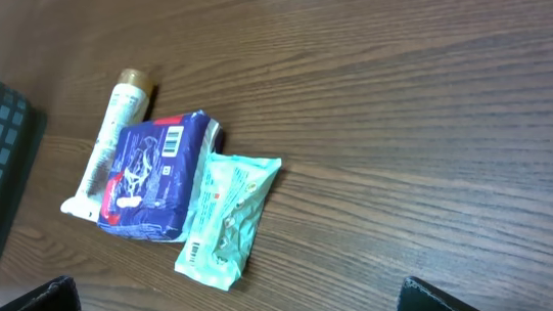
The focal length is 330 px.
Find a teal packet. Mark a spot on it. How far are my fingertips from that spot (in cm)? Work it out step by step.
Where the fingertips would meet: pixel (235, 295), depth ≈ 9.5 cm
Teal packet: pixel (237, 176), depth ≈ 31.0 cm
Forward = object depth − fingertip depth = 31.0 − 9.5 = 21.5 cm
Right of the fingertips ≈ 0.2 cm
Down from the fingertips ≈ -3.2 cm
Distance = √(forward² + right² + down²) = √(21.5² + 0.2² + (-3.2)²) = 21.7 cm
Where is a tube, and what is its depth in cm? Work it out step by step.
Pixel: (133, 88)
Edge pixels: (78, 216), (142, 73)
Apparent size = √((142 − 78)² + (216 − 73)²) = 157 px
Physical size ≈ 19.8 cm
Distance = focal length × physical size / apparent size = 330 × 19.8 / 157 = 41.6 cm
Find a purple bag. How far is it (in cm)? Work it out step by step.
Pixel: (165, 145)
Edge pixels: (144, 238), (176, 117)
Apparent size = √((176 − 144)² + (238 − 117)²) = 125 px
Physical size ≈ 12.7 cm
Distance = focal length × physical size / apparent size = 330 × 12.7 / 125 = 33.5 cm
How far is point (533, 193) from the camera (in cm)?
21.3
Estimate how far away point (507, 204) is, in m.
0.22
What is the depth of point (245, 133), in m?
0.36
